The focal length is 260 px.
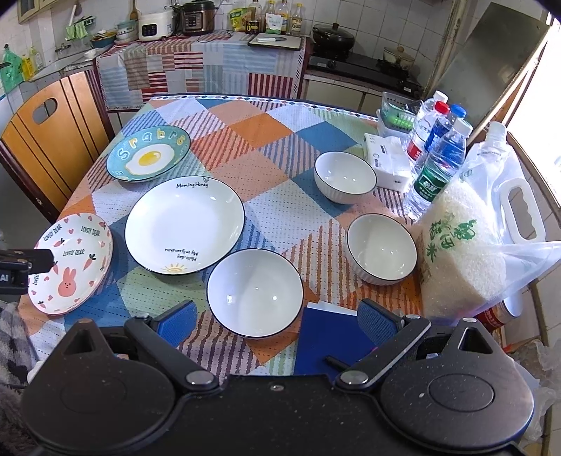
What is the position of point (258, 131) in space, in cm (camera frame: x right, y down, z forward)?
(-4.1, -27.3, 59.5)

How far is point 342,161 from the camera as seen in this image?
48.2cm

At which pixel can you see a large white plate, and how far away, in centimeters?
[184, 225], 42.1 centimeters

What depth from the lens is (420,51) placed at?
1214 millimetres

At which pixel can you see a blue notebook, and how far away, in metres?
(328, 337), 0.336 metres

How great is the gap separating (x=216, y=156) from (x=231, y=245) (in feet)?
0.83

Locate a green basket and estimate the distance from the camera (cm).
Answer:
[398, 118], 55.0 cm

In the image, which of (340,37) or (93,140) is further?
(340,37)

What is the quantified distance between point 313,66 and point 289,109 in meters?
0.83

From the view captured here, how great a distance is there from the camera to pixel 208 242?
0.41 meters

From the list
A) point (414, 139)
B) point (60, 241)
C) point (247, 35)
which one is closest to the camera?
point (60, 241)

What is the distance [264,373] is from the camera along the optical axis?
0.31m

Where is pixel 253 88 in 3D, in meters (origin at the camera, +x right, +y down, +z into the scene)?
(-0.129, -0.888, 1.305)

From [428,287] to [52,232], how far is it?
66.0 cm

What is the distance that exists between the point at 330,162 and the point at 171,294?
14.34 inches

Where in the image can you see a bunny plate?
[72,261]

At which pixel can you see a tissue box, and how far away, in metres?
(387, 161), 0.492 metres

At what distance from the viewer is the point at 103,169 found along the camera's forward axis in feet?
1.62

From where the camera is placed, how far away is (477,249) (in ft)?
0.90

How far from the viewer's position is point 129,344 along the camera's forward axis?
8.0 centimetres

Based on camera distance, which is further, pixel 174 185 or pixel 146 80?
pixel 146 80

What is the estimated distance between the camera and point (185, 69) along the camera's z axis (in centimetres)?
120.1

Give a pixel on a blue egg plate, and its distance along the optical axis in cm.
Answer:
(148, 158), 50.8 cm
